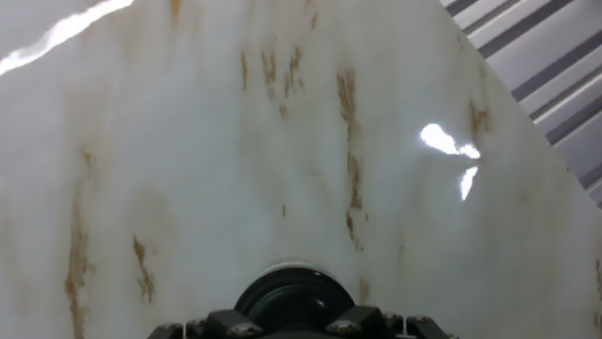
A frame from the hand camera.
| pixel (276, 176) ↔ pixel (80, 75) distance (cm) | 15.6 |
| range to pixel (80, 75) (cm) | 37.1 |
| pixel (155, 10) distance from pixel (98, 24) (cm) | 4.2 |
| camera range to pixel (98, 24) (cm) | 37.7 |
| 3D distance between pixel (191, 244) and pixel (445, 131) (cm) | 19.7 |
